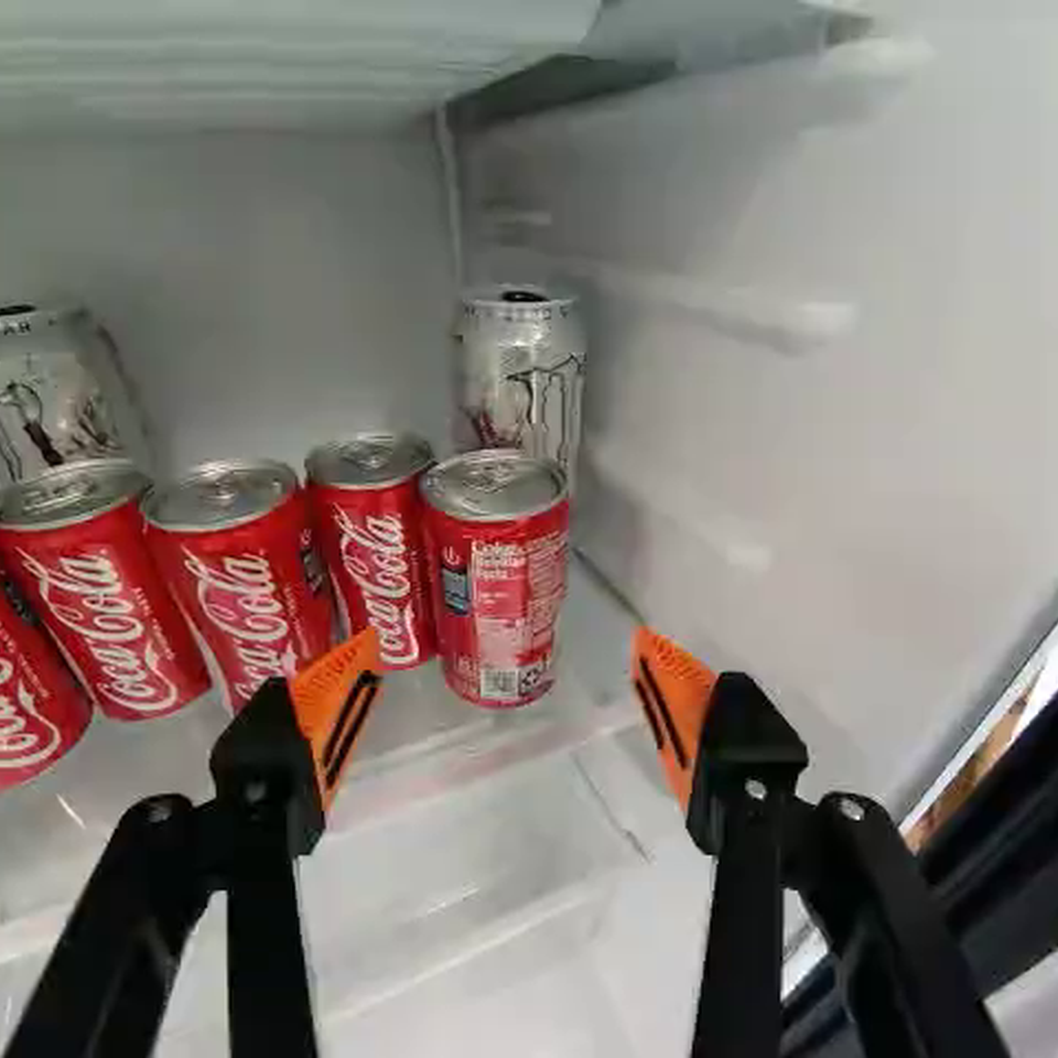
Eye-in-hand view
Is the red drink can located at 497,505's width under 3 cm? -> no
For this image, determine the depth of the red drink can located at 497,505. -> 18.9 cm
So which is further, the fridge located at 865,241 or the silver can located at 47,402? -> the silver can
